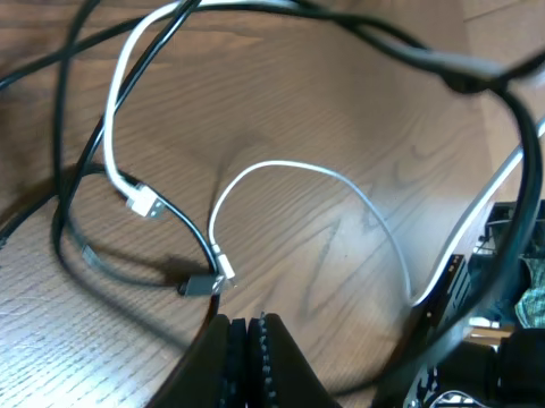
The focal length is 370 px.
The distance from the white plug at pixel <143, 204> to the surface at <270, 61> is 17.1 centimetres.
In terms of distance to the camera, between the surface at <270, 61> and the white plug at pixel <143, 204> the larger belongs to the surface at <270, 61>.
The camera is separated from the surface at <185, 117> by 24.2 centimetres.
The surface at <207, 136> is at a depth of 25.5 centimetres.
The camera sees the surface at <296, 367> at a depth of 6.7 centimetres.
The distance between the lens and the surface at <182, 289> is 23.0 centimetres.
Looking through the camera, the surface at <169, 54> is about 23.5 centimetres away.
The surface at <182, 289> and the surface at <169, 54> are 15.2 centimetres apart.
